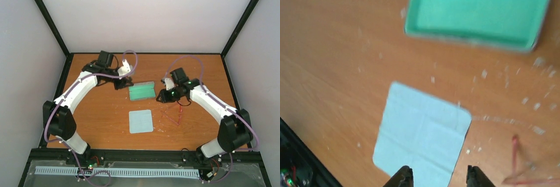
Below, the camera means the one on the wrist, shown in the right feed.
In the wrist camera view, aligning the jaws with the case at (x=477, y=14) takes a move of 1.6 in right and 2.6 in up.
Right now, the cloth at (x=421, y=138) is 6.7 in from the gripper tips.
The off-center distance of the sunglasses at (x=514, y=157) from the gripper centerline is 3.1 in right.
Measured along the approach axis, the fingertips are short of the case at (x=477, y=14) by 6.8 in.
